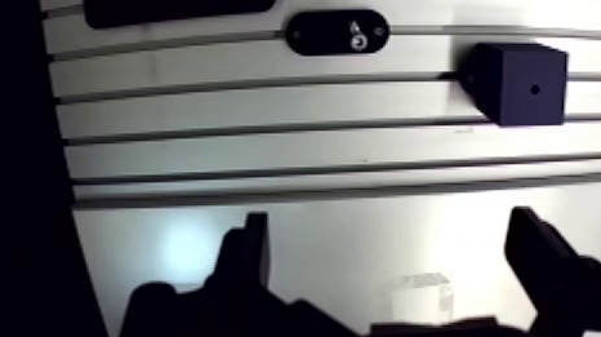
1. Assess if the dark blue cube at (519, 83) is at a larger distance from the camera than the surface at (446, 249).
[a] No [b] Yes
[a]
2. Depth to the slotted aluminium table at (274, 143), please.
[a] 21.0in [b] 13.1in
[a]
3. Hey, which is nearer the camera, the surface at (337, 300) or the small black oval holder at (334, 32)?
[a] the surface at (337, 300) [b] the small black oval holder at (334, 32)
[b]
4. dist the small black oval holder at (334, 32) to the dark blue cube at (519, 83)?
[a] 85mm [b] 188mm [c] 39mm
[b]
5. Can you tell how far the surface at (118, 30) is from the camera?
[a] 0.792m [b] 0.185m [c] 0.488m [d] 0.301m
[c]
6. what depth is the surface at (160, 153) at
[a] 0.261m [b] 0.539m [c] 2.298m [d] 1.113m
[b]
